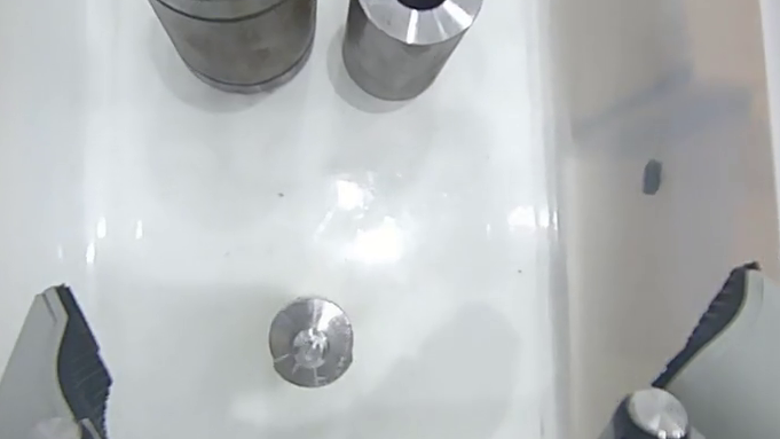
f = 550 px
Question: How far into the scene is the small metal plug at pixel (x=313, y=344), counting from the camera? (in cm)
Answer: 15.0

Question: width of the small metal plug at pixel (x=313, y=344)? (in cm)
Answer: 2.3

